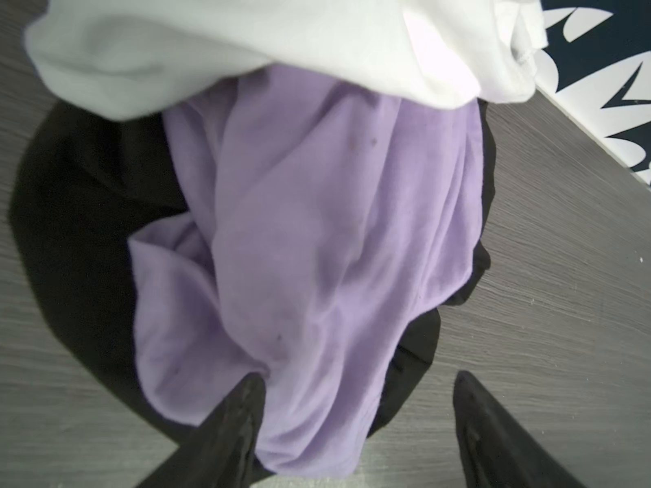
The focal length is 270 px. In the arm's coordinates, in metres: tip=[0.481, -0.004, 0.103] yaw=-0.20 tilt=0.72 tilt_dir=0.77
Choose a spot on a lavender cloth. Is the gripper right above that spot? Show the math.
Lavender cloth: at (325, 238)
Where the gripper would land: (323, 364)
Gap right in the image ≈ -0.004 m
Gap up in the image ≈ 0.051 m
Image right, in the arm's axes = (cos(yaw), sin(yaw)) = (cos(-0.20), sin(-0.20)) = (0.980, -0.199)
Image up, in the arm's axes = (-sin(yaw), cos(yaw)) = (0.199, 0.980)
Move = gap right * image right + gap up * image up = -0.004 * (0.980, -0.199) + 0.051 * (0.199, 0.980) = (0.006, 0.051) m
New position = tip + move = (0.481, -0.004) + (0.006, 0.051) = (0.487, 0.047) m
Distance to move = sqrt(0.006^2 + 0.051^2) = 0.051 m
Lined up (within 0.02 m)? 0.051 >= 0.02, so no
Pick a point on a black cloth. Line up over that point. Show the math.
Black cloth: at (97, 181)
Where the gripper would land: (323, 364)
Gap right in the image ≈ -0.087 m
Gap up in the image ≈ 0.071 m
Image right, in the arm's axes = (cos(yaw), sin(yaw)) = (cos(-0.20), sin(-0.20)) = (0.980, -0.199)
Image up, in the arm's axes = (-sin(yaw), cos(yaw)) = (0.199, 0.980)
Move = gap right * image right + gap up * image up = -0.087 * (0.980, -0.199) + 0.071 * (0.199, 0.980) = (-0.071, 0.087) m
New position = tip + move = (0.481, -0.004) + (-0.071, 0.087) = (0.410, 0.083) m
Distance to move = sqrt((-0.071)^2 + 0.087^2) = 0.112 m
Already lined up (within 0.02 m)? 0.112 >= 0.02, so no
